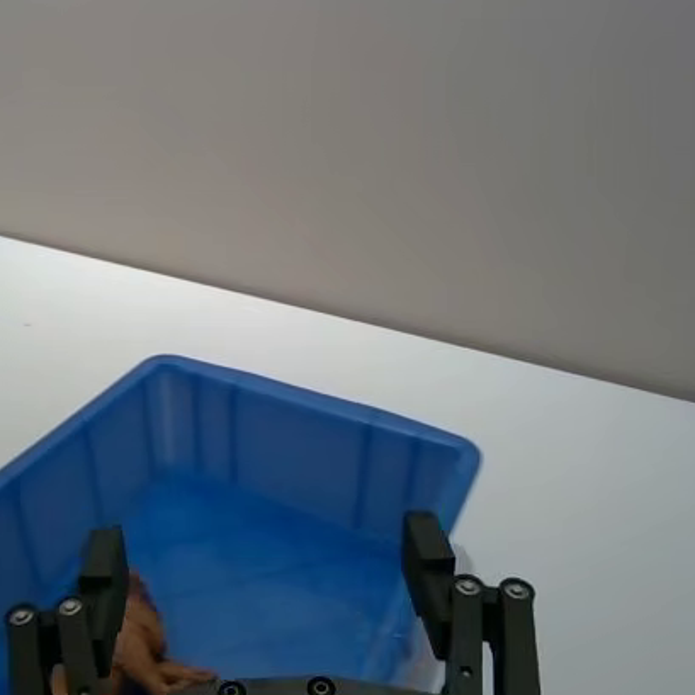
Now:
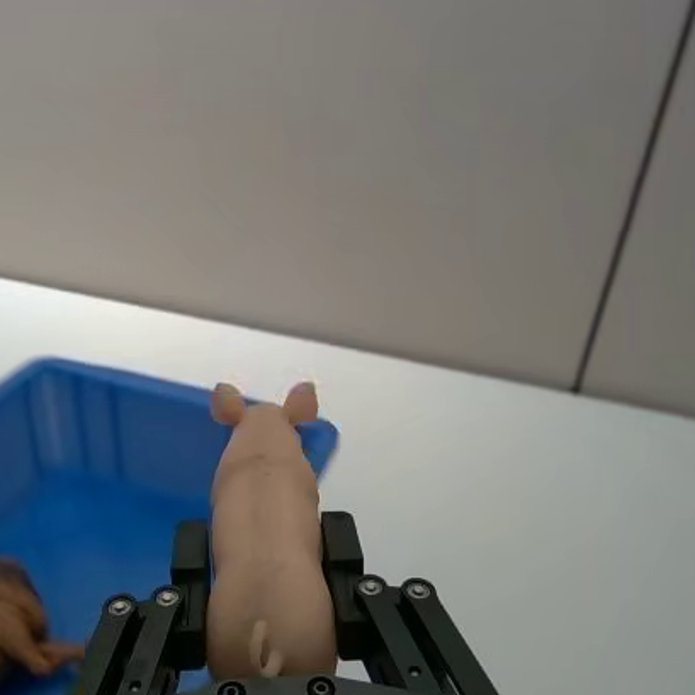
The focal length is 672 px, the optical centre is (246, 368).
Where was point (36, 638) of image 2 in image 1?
[155, 657]
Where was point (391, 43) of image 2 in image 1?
[546, 16]
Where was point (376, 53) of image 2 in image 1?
[527, 28]
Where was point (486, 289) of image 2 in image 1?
[640, 292]
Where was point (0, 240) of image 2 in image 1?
[114, 227]
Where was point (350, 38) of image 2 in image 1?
[498, 11]
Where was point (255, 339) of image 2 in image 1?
[373, 336]
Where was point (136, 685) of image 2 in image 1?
on the gripper
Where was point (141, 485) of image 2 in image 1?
[258, 492]
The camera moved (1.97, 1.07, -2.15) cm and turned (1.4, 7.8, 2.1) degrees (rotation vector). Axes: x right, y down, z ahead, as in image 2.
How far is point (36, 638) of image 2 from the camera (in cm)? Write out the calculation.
Same point in image 1: (155, 657)
Lens distortion: small
With the camera's turn undone = (155, 657) rotated by (-1.4, -7.8, -2.1) degrees = (69, 690)
Shift in y = 690 - 638 = 52 px
Pixels from centre = 690 - 368 = 322 px
Depth = (focal length * move down - pixels from centre * move ahead) / shift = (672 * 1.07 - 322 * (-2.15)) / 52 = (719.04 - (-692.3)) / 52 = 1411.34 / 52 = 27.1 cm
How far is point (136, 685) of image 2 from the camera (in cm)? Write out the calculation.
Same point in image 1: it moves with the camera, so can't triangulate
Depth ≈ 11.7 cm
